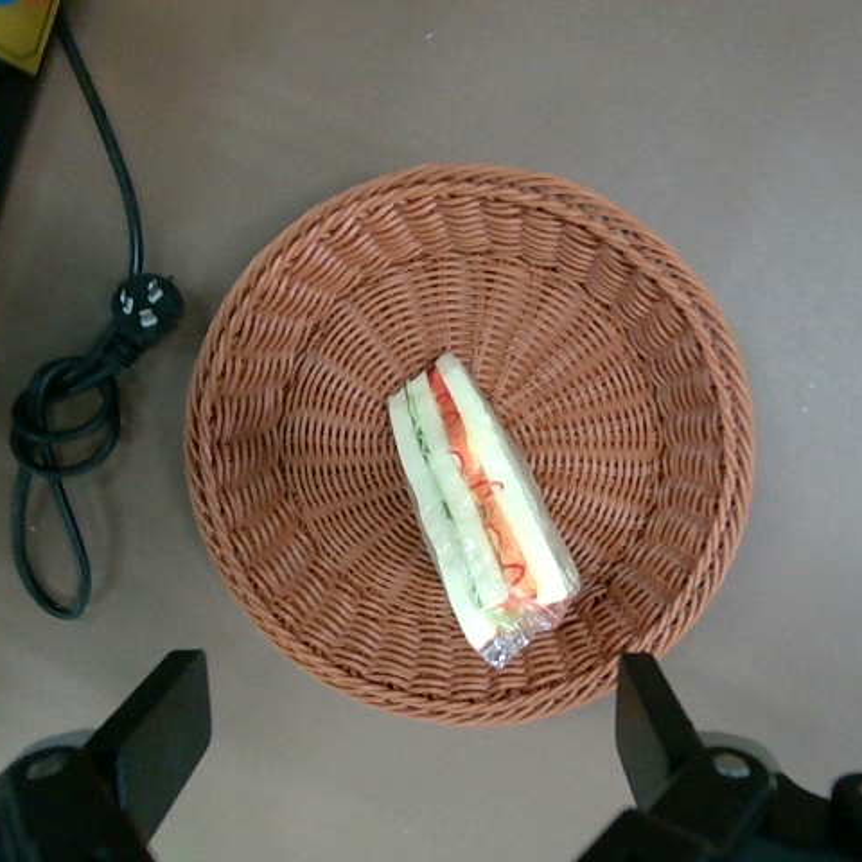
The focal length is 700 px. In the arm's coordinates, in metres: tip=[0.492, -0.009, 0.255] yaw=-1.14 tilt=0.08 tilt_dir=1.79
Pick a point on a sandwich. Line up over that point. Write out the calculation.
Sandwich: pixel (474, 505)
Going straight down, the gripper lands at: (466, 503)
Error right in the image ~ 0.003 m
Error up in the image ~ 0.000 m
Image right, in the arm's axes = (cos(yaw), sin(yaw)) = (cos(-1.14), sin(-1.14)) = (0.418, -0.909)
Image up, in the arm's axes = (-sin(yaw), cos(yaw)) = (0.909, 0.418)
Move = error right * image right + error up * image up = 0.003 * (0.418, -0.909) + 0.000 * (0.909, 0.418) = (0.001, -0.003) m
Target = tip + move = (0.492, -0.009) + (0.001, -0.003) = (0.493, -0.012) m
Length of the move = sqrt(0.001**2 + (-0.003)**2) = 0.003 m
Lined up before moving (within 0.02 m)? 0.003 < 0.02, so yes
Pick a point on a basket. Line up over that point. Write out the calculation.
Basket: pixel (306, 451)
Going straight down, the gripper lands at: (466, 503)
Error right in the image ~ -0.100 m
Error up in the image ~ 0.011 m
Image right, in the arm's axes = (cos(yaw), sin(yaw)) = (cos(-1.14), sin(-1.14)) = (0.418, -0.909)
Image up, in the arm's axes = (-sin(yaw), cos(yaw)) = (0.909, 0.418)
Move = error right * image right + error up * image up = -0.100 * (0.418, -0.909) + 0.011 * (0.909, 0.418) = (-0.032, 0.095) m
Target = tip + move = (0.492, -0.009) + (-0.032, 0.095) = (0.460, 0.086) m
Length of the move = sqrt((-0.032)**2 + 0.095**2) = 0.100 m
Lined up before moving (within 0.02 m)? 0.100 >= 0.02, so no
